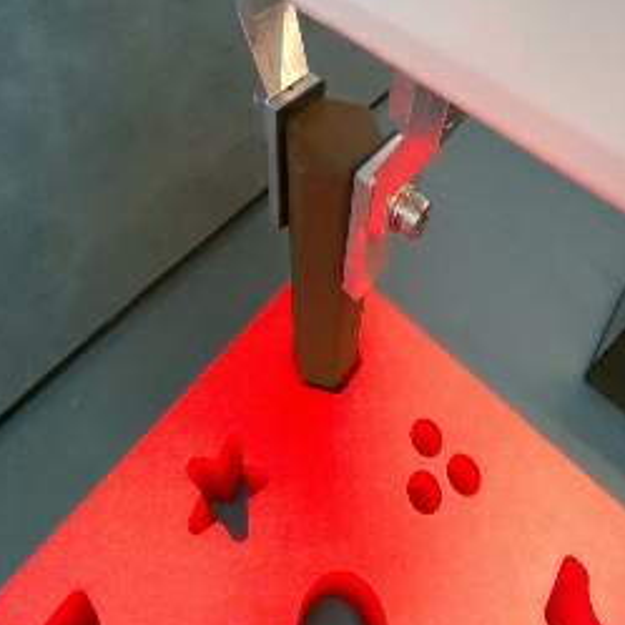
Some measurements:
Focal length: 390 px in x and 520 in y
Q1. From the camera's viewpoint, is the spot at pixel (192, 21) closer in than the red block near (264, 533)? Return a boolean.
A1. False

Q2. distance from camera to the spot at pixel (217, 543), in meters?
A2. Around 0.161 meters.

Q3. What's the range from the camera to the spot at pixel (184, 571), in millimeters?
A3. Estimated at 156 millimeters.

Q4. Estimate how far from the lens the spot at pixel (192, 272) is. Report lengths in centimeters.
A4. 29.3 centimeters or so.

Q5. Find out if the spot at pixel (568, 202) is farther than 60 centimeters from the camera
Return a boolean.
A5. False

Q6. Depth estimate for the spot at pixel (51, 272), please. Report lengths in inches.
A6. About 9.5 inches from the camera.

